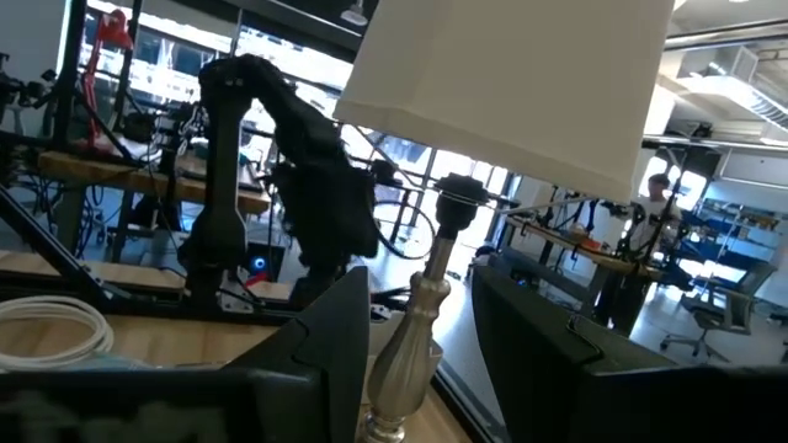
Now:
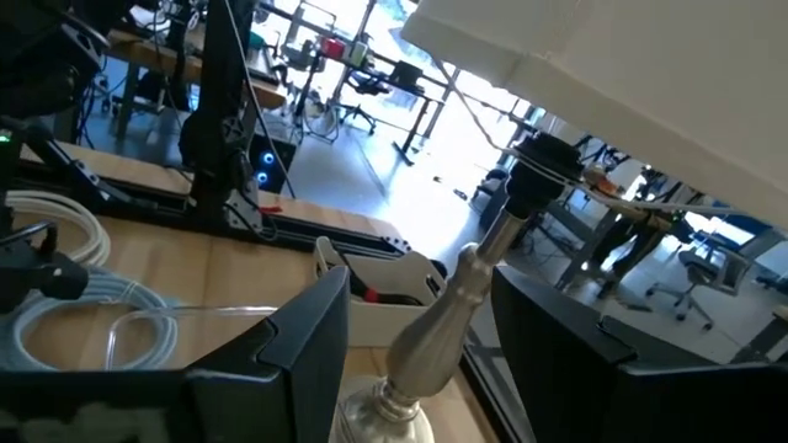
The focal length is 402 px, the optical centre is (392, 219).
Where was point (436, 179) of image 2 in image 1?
hidden
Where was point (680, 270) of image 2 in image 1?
[689, 318]
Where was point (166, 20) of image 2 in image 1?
[158, 150]
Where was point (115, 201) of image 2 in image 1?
[118, 298]
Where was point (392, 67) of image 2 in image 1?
[369, 166]
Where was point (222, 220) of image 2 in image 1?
[215, 306]
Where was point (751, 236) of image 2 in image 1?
[744, 273]
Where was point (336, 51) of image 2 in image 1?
hidden
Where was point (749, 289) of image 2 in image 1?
[764, 328]
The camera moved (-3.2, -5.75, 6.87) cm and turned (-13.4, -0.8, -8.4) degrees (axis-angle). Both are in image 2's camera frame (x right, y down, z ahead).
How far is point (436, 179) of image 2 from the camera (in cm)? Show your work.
Match in image 1: hidden, so can't triangulate
Depth ~ 468.4 cm
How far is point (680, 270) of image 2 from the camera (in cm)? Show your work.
Match in image 1: (689, 318)
Lens distortion: small
Without the rotation = (689, 318) rotated by (13.4, 0.8, 8.4) degrees = (675, 264)
Shift in y = 264 - 270 = -6 px, too small to triangulate
Depth ~ 437.7 cm
